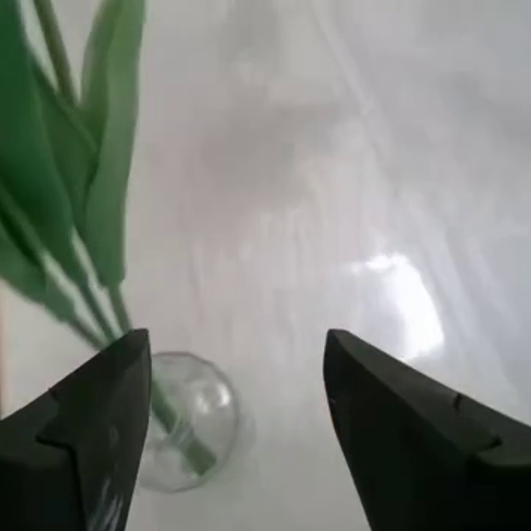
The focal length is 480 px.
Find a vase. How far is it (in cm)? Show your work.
Position in the image: (195, 403)
Endpoints: (185, 490), (200, 357)
Apparent size = √((200 − 185)² + (490 − 357)²) = 134 px
Actual size ≈ 8.3 cm
Depth = focal length × actual size ÷ apparent size = 480 × 8.3 ÷ 134 = 29.7 cm
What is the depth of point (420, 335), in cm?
29.2
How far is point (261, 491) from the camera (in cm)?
28.7
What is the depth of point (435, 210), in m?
0.313
